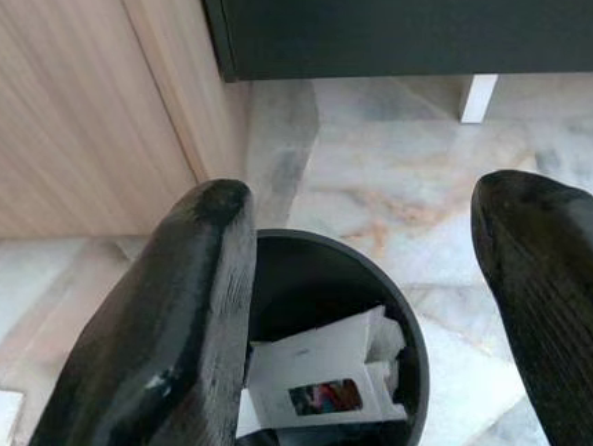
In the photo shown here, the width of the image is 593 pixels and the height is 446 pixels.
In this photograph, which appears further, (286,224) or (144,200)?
(286,224)

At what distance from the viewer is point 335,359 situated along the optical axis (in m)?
0.570

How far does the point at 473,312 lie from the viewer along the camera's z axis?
776mm

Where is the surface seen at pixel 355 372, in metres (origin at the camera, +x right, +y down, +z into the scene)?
(0.056, 0.146, 0.544)

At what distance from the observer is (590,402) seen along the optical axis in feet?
0.207

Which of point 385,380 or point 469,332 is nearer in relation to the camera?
point 385,380

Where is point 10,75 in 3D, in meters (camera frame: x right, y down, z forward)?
(-0.246, -0.127, 0.488)

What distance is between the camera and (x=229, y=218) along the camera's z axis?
77mm

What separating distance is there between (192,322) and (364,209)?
0.819 m

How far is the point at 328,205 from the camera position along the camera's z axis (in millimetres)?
881

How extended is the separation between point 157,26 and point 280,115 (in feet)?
1.660

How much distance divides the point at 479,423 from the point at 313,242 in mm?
364

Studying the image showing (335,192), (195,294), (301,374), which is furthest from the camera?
(335,192)

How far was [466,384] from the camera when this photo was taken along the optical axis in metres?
0.727

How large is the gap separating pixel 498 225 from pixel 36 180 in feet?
2.108

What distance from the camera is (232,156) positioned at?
29.66 inches

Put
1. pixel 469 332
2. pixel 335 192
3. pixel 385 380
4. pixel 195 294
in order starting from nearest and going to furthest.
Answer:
pixel 195 294
pixel 385 380
pixel 469 332
pixel 335 192

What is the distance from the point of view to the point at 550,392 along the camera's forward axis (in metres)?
0.073

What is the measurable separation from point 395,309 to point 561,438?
440 millimetres

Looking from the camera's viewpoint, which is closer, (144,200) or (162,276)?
(162,276)

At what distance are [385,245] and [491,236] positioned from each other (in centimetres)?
75.9

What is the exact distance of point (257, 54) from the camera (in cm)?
67.0

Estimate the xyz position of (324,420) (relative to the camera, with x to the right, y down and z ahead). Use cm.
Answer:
(2.9, 20.6, 58.0)
